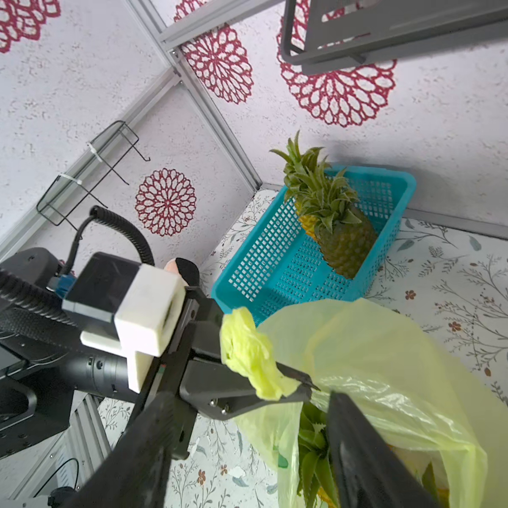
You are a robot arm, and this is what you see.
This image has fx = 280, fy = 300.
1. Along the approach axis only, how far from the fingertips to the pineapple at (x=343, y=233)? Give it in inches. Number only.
14.1
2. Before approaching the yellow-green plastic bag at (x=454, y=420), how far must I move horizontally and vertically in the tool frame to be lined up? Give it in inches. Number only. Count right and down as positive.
[+5.2, +3.5]
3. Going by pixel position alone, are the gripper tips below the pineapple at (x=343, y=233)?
yes
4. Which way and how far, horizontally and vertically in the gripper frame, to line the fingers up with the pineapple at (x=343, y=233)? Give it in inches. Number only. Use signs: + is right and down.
[+5.7, +3.8]
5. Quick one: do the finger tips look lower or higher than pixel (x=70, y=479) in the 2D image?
higher
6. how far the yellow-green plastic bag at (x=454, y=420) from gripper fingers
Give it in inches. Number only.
6.6
